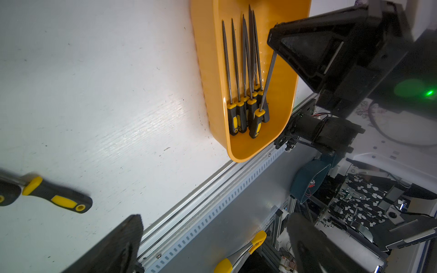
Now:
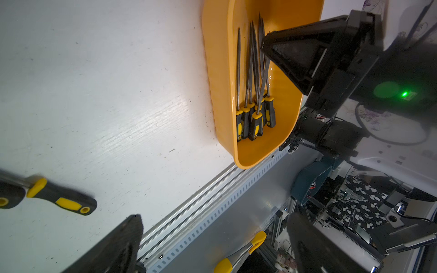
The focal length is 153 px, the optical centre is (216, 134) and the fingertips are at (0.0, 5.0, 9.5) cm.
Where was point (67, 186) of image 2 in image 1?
[63, 184]
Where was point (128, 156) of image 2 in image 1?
[123, 155]
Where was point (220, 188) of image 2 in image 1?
[217, 187]
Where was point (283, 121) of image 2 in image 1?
[277, 116]
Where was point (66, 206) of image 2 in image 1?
[61, 204]
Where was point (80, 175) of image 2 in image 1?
[75, 174]
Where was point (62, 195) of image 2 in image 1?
[57, 193]
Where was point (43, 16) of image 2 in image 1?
[37, 18]
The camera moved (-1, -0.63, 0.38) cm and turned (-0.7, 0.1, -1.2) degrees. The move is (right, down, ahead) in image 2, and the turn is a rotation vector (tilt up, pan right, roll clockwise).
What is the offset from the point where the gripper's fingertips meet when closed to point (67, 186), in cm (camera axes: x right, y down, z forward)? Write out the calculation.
Same point in image 1: (63, 184)
Lens distortion: small
Corrected for the turn = (63, 184) rotated by (0.7, -0.1, 1.2) degrees = (62, 179)
Disparity in y = 179 - 186 = -7 px, too small to triangulate
Depth by eye ≈ 16.6 cm
Right of the camera ≈ -16.2 cm
Down from the camera ≈ 5.3 cm
From the fingertips = (right, down, depth) - fingertips = (-16.2, 5.3, 16.6) - (0.0, 5.0, 9.5) = (-16.2, 0.3, 7.1) cm
Would the fingertips close on that exact spot? no
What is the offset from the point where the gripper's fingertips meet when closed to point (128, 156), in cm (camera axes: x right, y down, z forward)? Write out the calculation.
Same point in image 1: (123, 155)
Lens distortion: small
Corrected for the turn = (123, 155) rotated by (0.7, -0.1, 1.2) degrees = (122, 151)
Disparity in x = 122 - 128 = -6 px, too small to triangulate
Depth by eye ≈ 19.4 cm
Right of the camera ≈ -11.1 cm
Down from the camera ≈ 2.6 cm
From the fingertips = (right, down, depth) - fingertips = (-11.1, 2.6, 19.4) - (0.0, 5.0, 9.5) = (-11.1, -2.4, 9.9) cm
Would the fingertips close on that exact spot? no
